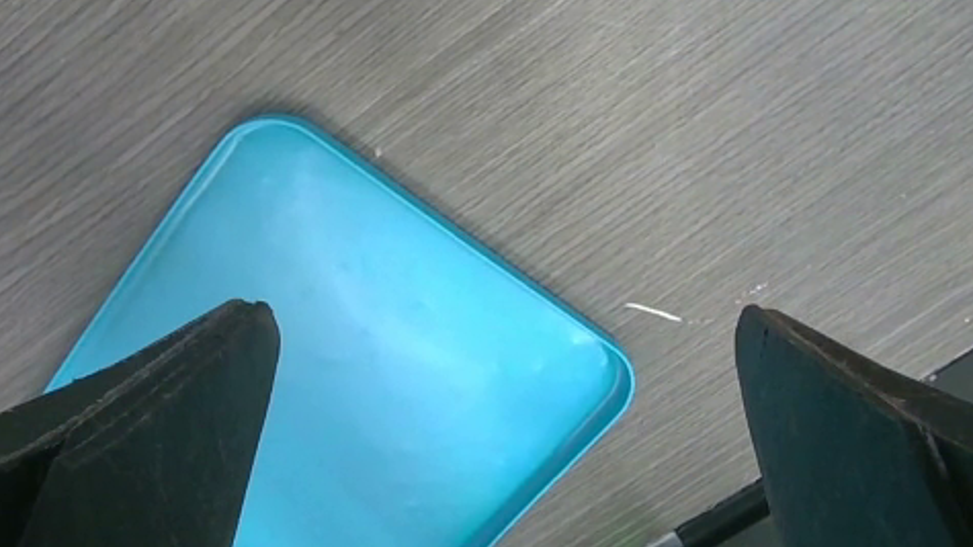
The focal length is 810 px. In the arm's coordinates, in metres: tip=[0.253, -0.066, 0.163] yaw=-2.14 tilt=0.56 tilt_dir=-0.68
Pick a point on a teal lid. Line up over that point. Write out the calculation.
Teal lid: pixel (336, 377)
Spot straight below the gripper: (479, 141)
Offset right in the image ≈ -0.057 m
Offset up in the image ≈ -0.095 m
Image right, in the arm's axes = (cos(yaw), sin(yaw)) = (cos(-2.14), sin(-2.14)) = (-0.539, -0.842)
Image up, in the arm's axes = (-sin(yaw), cos(yaw)) = (0.842, -0.539)
Move = offset right × image right + offset up × image up = -0.057 × (-0.539, -0.842) + (-0.095) × (0.842, -0.539) = (-0.049, 0.099) m
Target = tip + move = (0.253, -0.066) + (-0.049, 0.099) = (0.204, 0.033) m
Length of the move = √((-0.049)² + 0.099²) = 0.110 m
Lined up before the move (within 0.02 m)? 0.110 ≥ 0.02, so no
